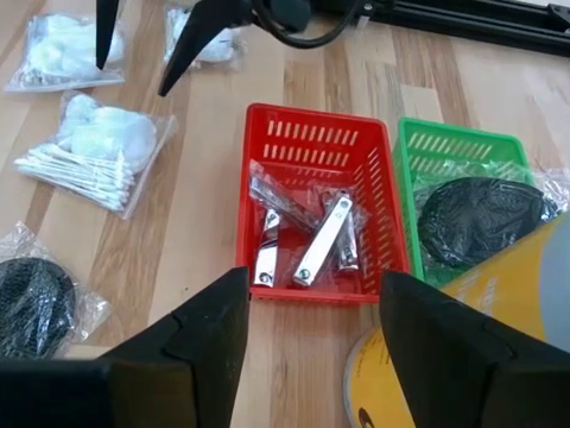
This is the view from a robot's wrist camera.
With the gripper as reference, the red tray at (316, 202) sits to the right.
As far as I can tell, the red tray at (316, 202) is 329 millimeters from the camera.
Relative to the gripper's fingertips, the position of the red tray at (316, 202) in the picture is higher.
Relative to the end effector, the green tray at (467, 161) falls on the right.
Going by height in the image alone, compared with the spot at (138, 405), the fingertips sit higher.
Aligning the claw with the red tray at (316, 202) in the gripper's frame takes 21 millimeters right and 50 millimeters down.
